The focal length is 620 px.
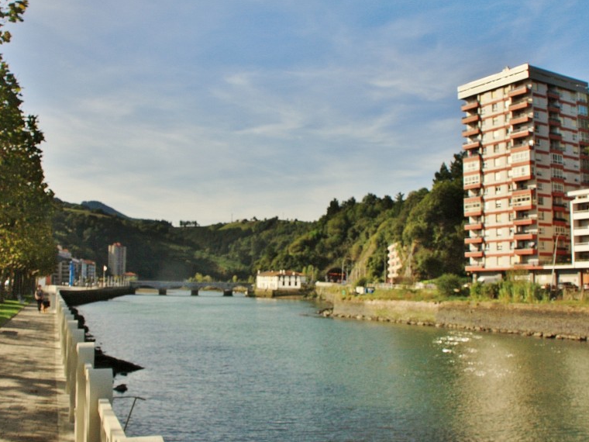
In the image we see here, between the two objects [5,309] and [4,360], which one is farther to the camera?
[5,309]

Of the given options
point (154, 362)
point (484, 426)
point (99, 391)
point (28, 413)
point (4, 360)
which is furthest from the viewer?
point (154, 362)

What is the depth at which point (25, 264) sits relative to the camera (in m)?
70.3

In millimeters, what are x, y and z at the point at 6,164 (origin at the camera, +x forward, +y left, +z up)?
(25346, 11983, 2336)

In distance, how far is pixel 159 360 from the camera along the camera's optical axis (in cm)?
4023

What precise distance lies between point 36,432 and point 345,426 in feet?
47.9

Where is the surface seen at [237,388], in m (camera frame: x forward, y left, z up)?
(30.66, 2.81, -8.23)

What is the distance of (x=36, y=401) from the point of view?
13.9 m

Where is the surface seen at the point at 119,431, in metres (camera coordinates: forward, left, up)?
(5.95, 1.68, -2.02)

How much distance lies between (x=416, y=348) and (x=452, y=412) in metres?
23.8

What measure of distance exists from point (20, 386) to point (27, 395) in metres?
1.31

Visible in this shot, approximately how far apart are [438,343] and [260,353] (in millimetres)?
16905

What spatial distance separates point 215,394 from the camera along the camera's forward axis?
2905cm

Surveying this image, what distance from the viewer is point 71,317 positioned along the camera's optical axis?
17.7 m

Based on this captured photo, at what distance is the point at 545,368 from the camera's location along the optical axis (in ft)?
130

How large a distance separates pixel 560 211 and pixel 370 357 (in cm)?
4774

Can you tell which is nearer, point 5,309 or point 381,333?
point 5,309

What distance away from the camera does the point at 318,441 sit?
2163 centimetres

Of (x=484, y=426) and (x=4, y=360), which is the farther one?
(x=484, y=426)

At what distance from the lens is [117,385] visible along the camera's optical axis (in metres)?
30.2

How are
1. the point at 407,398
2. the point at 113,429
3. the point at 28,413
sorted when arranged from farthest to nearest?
the point at 407,398 → the point at 28,413 → the point at 113,429

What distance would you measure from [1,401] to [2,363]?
6.03m

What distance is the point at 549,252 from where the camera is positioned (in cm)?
7866
